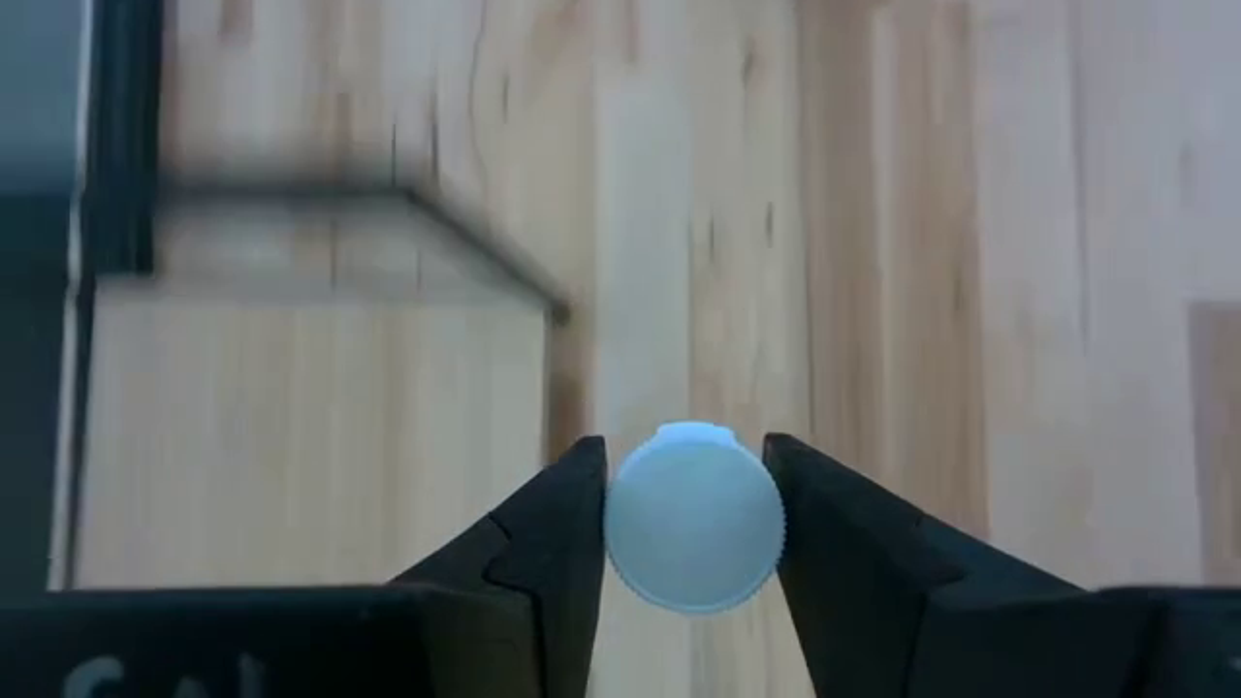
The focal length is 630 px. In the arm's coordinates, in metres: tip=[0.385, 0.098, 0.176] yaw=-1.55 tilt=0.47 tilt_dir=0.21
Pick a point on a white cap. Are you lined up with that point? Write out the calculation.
White cap: at (691, 510)
Spot straight below the gripper: (685, 464)
Gap right in the image ≈ 0.001 m
Gap up in the image ≈ -0.005 m
Image right, in the arm's axes = (cos(yaw), sin(yaw)) = (cos(-1.55), sin(-1.55)) = (0.021, -1.000)
Image up, in the arm's axes = (-sin(yaw), cos(yaw)) = (1.000, 0.021)
Move = gap right × image right + gap up × image up = 0.001 × (0.021, -1.000) + (-0.005) × (1.000, 0.021) = (-0.005, -0.001) m
Goal = tip + move = (0.385, 0.098) + (-0.005, -0.001) = (0.380, 0.097) m
Distance to move = √((-0.005)² + (-0.001)²) = 0.005 m
Lined up (within 0.02 m)? 0.005 < 0.02, so yes
